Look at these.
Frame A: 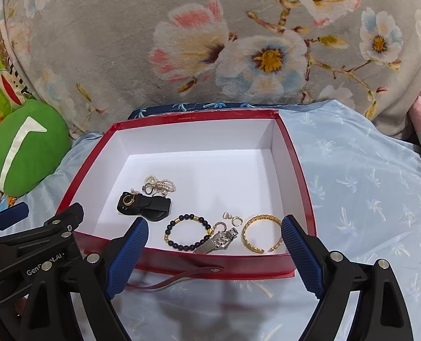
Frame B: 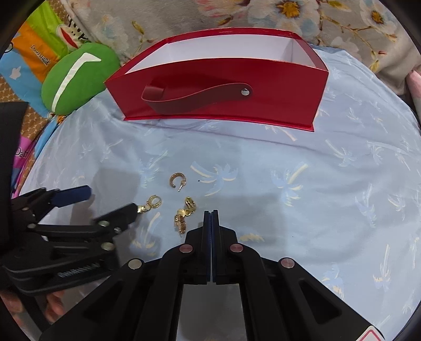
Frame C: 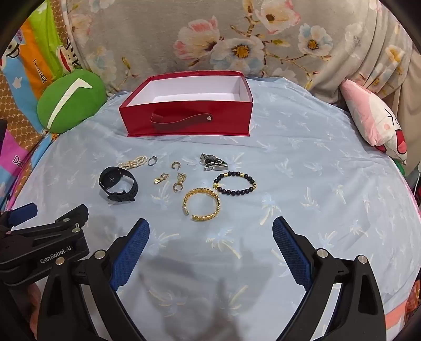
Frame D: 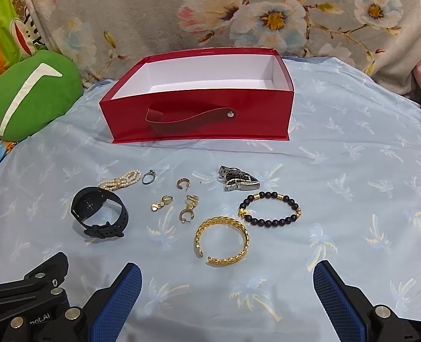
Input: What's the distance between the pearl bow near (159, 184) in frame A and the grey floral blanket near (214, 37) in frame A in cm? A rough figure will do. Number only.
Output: 31
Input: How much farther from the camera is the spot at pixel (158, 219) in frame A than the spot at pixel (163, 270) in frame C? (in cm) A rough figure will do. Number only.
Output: 9
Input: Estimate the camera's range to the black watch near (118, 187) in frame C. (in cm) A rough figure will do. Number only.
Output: 29
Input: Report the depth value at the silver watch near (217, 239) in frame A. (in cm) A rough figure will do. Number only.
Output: 24
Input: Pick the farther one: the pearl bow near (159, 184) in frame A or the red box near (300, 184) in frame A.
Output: pearl bow
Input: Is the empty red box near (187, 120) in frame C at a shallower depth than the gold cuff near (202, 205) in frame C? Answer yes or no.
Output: no
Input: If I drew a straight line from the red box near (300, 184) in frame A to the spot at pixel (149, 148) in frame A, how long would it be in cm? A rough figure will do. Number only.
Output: 31
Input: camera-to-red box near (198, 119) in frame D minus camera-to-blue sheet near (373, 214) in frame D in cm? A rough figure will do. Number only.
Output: 10
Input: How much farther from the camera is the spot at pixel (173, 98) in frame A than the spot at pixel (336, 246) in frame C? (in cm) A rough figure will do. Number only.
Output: 24
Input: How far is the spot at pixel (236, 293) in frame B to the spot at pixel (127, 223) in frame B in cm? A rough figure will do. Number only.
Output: 11
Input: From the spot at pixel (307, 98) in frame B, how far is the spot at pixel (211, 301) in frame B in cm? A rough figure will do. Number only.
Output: 23
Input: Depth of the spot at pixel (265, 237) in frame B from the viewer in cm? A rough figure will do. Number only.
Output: 13
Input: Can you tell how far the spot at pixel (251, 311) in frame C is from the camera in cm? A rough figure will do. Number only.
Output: 15
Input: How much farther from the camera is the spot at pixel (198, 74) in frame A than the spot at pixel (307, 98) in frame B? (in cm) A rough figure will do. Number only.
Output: 23
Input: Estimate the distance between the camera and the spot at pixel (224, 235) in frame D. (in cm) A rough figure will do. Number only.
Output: 25
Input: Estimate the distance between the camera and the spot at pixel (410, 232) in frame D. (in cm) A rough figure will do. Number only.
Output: 21
